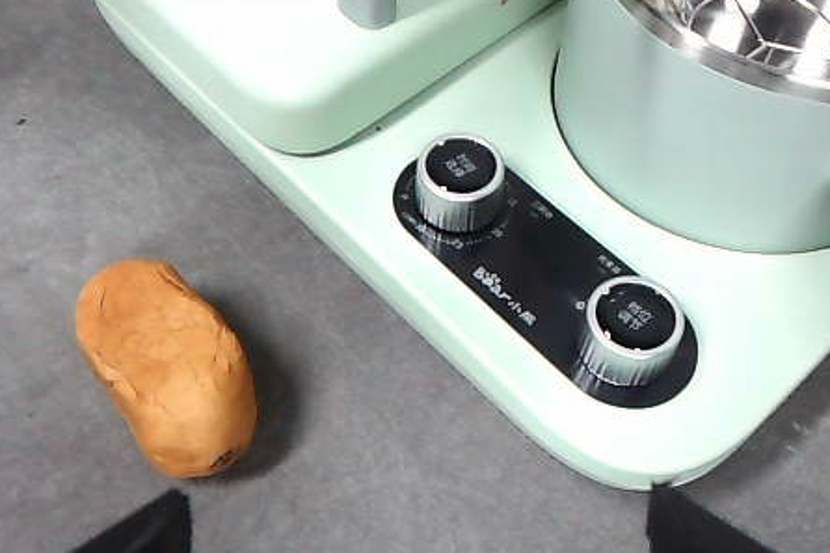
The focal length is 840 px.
- To keep the potato in view, which half of the photo should you cover, the right or left?
= right
- If the camera pans steadily, which direction, left or right, makes the potato drop out of view soonest?
= right
